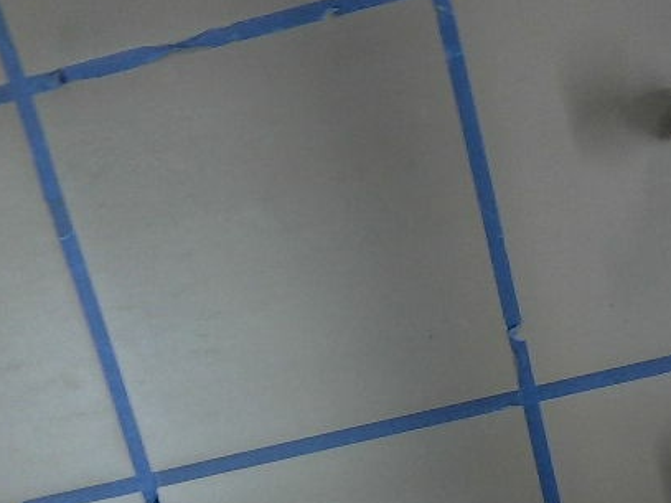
> depth of the surface at [437, 416]
Give it in cm.
45.1 centimeters
> How much distance separates the camera from the surface at [320, 325] in cm?
45.0 centimeters
> How far is the surface at [614, 208] located from the surface at [457, 446] in cm?
16.7 centimeters
> Report the depth value at the surface at [457, 446]. Give it in cm.
45.2 centimeters
> what depth is the surface at [157, 14] at
Give it in cm.
43.4 centimeters
> From where this photo was taken, how far away is the surface at [637, 139] in cm?
41.6 centimeters
